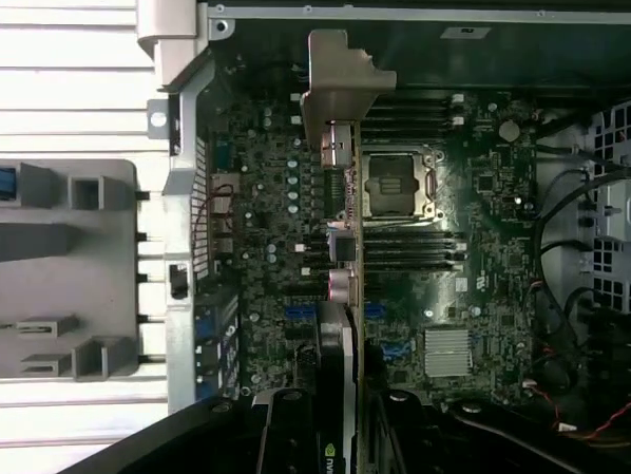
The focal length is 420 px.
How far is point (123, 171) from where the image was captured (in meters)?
0.397

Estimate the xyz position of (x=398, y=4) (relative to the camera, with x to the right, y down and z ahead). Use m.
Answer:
(0.048, -0.135, 0.240)

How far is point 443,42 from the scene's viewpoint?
294 millimetres

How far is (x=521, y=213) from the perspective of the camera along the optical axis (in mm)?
396

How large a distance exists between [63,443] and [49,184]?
25.3cm

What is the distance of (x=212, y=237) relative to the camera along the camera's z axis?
364 mm

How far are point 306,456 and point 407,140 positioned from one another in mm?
348

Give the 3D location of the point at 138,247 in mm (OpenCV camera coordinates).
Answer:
(-171, 10, 403)

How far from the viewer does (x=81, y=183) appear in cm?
36.4

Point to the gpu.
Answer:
[343,246]

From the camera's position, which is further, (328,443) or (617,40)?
(617,40)

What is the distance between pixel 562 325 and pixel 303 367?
353 mm

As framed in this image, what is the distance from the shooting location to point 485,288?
15.61 inches

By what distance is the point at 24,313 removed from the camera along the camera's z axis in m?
0.394

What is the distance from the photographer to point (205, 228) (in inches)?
13.55

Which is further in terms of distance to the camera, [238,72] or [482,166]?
[482,166]

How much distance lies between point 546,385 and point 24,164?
52.2 centimetres

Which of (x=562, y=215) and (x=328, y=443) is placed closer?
(x=328, y=443)
